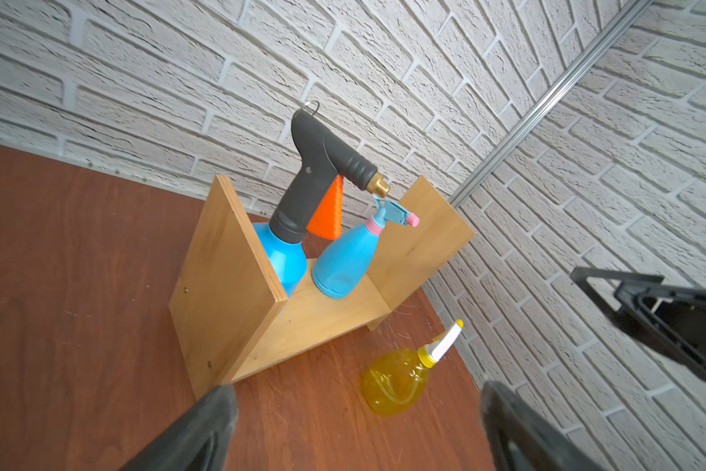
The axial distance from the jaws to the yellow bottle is 9 inches.
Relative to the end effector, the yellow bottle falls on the right.
